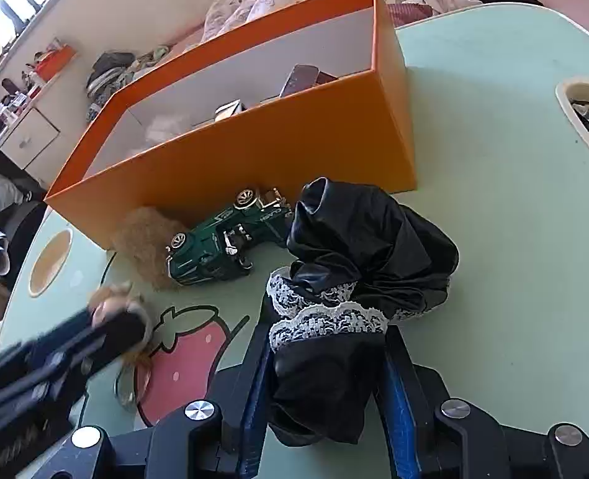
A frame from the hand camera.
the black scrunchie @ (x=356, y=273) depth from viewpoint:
11.2cm
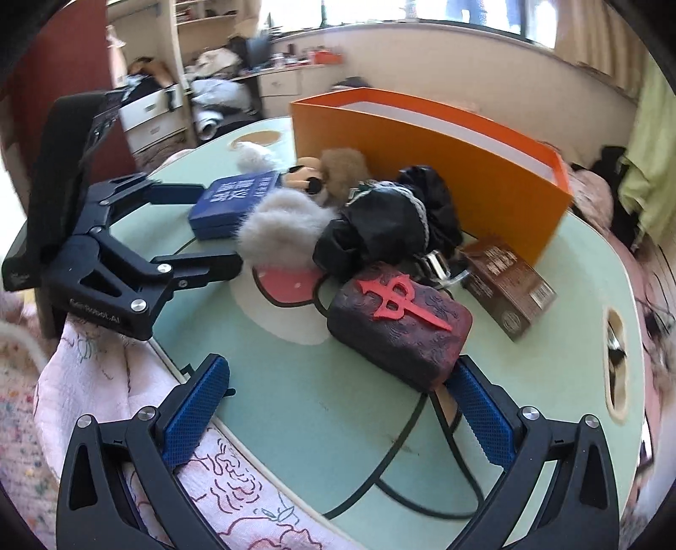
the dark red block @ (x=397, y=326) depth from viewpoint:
10.3cm
